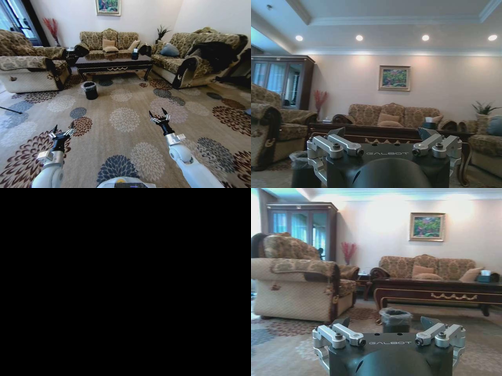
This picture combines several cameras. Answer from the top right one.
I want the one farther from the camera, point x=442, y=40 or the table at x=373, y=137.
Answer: Point x=442, y=40.
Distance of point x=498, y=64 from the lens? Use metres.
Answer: Approx. 3.708 m.
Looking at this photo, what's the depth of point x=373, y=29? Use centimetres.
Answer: Approx. 330.7 cm.
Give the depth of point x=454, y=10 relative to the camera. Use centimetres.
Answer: Approx. 280.5 cm.
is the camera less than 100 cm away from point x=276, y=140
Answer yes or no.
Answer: No.
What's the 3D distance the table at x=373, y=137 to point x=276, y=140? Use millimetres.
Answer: Approx. 1103 mm.
